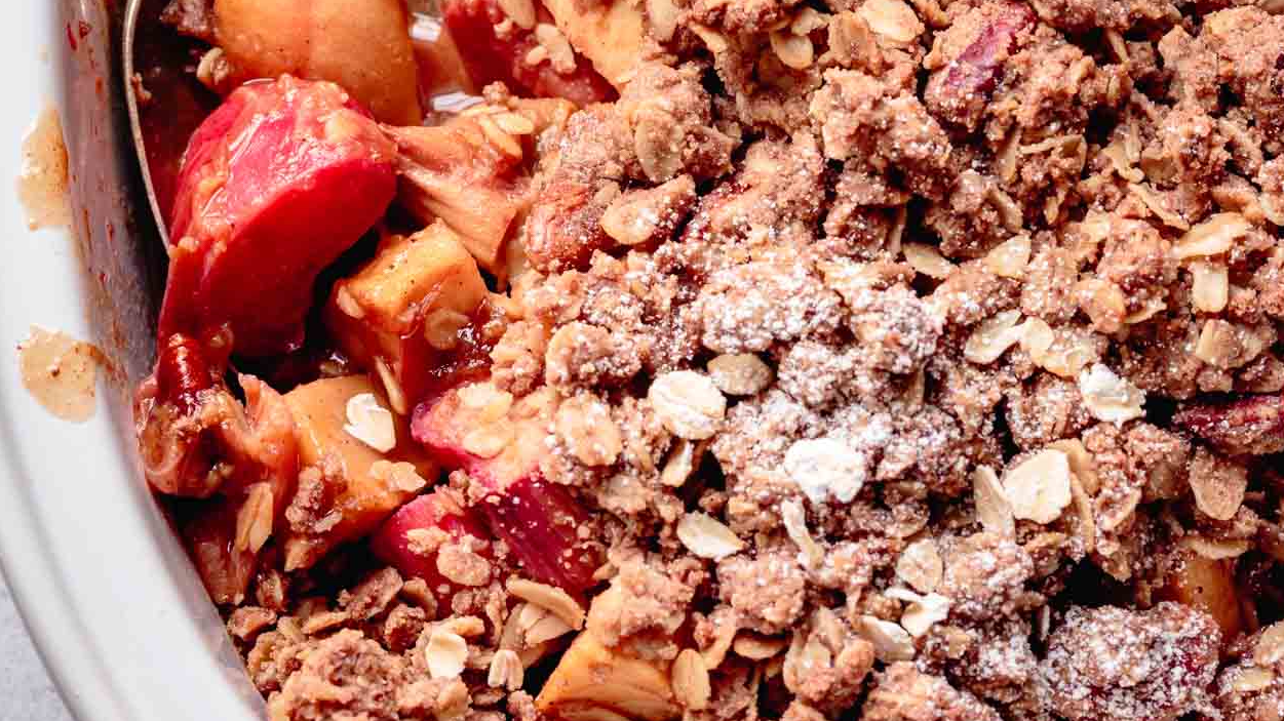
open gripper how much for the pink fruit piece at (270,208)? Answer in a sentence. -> The true width of the pink fruit piece at (270,208) is 0.023 meters.
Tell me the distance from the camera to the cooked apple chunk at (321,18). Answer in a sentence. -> The estimated depth of the cooked apple chunk at (321,18) from the camera is 0.404 meters.
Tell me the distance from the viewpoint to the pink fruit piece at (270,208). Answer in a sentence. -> As far as I can tell, the pink fruit piece at (270,208) is 0.385 meters from the camera.
